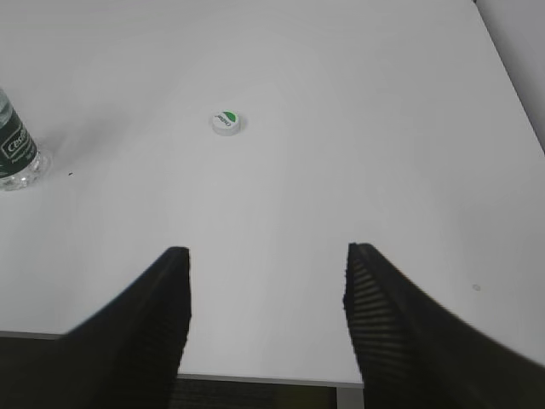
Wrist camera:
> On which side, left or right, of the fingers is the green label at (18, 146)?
left
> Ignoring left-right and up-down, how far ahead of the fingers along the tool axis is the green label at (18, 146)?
0.275 m
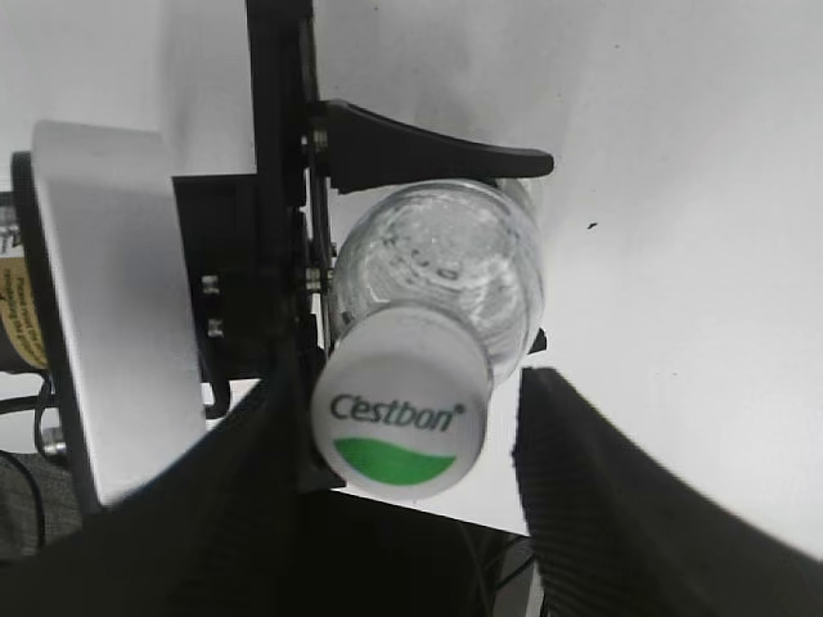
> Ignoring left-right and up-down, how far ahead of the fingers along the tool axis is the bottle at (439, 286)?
0.046 m
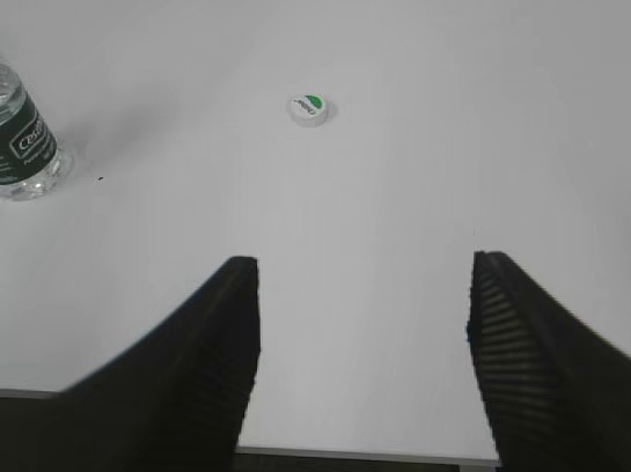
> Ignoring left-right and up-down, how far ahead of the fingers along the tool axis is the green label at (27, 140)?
0.272 m
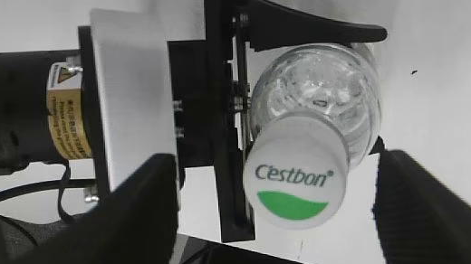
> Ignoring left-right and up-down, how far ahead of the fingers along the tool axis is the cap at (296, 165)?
0.011 m
